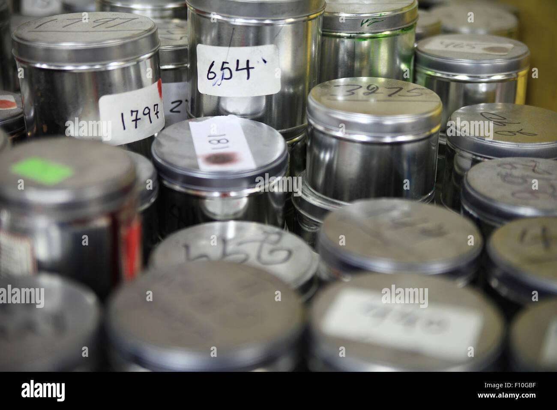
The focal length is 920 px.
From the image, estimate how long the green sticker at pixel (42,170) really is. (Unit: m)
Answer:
0.032
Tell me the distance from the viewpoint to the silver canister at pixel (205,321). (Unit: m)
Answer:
0.453
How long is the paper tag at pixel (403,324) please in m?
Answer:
0.077
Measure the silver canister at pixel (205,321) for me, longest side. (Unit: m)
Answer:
0.098
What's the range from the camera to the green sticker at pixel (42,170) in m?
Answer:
0.483
